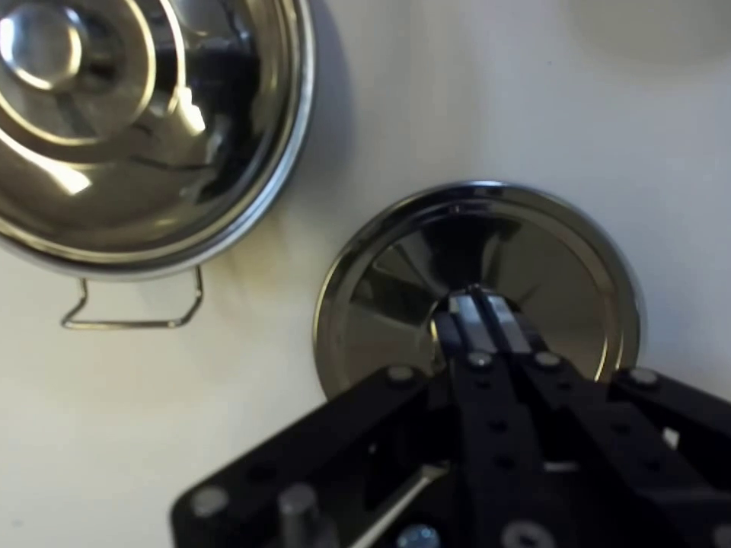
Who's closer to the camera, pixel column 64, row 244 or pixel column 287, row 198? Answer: pixel column 64, row 244
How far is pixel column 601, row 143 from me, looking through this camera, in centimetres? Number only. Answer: 15.5
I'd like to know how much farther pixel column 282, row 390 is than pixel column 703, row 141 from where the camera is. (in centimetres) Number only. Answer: 2.7
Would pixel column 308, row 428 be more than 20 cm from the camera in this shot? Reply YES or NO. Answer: NO
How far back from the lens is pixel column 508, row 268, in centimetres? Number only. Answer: 16.3
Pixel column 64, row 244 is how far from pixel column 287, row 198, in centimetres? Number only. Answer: 5.9
